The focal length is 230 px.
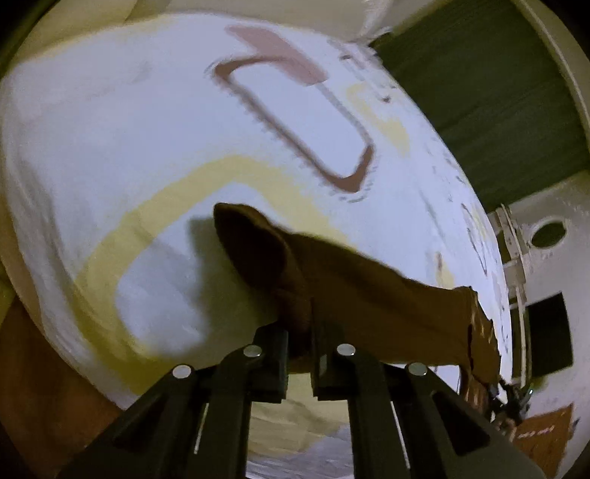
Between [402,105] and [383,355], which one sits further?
[402,105]

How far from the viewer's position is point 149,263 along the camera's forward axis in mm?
100

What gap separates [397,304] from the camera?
18.6cm

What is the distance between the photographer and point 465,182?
1.119 metres

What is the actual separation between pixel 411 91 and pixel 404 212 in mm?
2709

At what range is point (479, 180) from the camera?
2.301 meters

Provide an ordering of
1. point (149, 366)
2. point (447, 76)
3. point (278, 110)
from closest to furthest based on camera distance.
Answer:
point (149, 366), point (278, 110), point (447, 76)

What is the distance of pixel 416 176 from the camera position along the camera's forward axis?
416mm

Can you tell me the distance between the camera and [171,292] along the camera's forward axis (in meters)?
0.102

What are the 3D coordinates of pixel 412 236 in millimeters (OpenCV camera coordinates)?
(161, -5, 290)

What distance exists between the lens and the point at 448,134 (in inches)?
85.30

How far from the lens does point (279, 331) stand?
8.6 cm

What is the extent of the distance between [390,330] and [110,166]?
238mm

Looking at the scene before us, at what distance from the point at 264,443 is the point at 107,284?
0.126 metres

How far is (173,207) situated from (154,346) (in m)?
0.075

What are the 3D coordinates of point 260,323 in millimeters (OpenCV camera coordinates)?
(-20, 47, 125)

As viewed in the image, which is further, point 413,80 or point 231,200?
point 413,80

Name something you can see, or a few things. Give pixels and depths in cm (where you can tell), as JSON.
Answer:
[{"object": "brown garment", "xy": [353, 280], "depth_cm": 16.8}, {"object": "dark green curtain", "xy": [484, 89]}, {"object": "white wall", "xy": [560, 258]}, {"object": "sheet", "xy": [107, 126]}]
